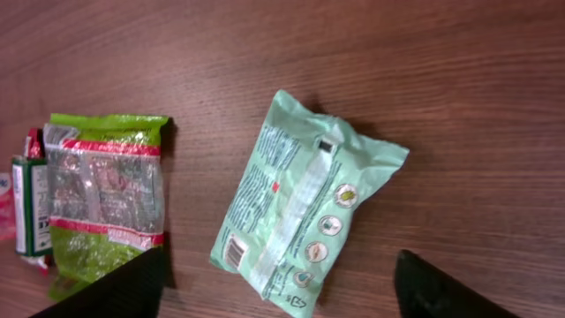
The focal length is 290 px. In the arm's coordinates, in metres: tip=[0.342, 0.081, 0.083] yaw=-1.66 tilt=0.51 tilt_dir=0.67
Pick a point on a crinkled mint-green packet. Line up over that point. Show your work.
Crinkled mint-green packet: pixel (320, 167)
Spot straight below the gripper: (322, 216)
Error right in the image ~ -0.001 m
Error up in the image ~ 0.027 m
Image right, in the arm's axes = (cos(yaw), sin(yaw)) = (cos(-1.66), sin(-1.66)) = (-0.089, -0.996)
Image up, in the arm's axes = (-sin(yaw), cos(yaw)) = (0.996, -0.089)
Move = error right * image right + error up * image up = -0.001 * (-0.089, -0.996) + 0.027 * (0.996, -0.089) = (0.027, -0.001) m
New position = tip + move = (0.342, 0.081) + (0.027, -0.001) = (0.369, 0.080) m
Distance to move = sqrt(0.027**2 + (-0.001)**2) = 0.027 m
Lined up before the move (within 0.02 m)? 0.027 >= 0.02, so no
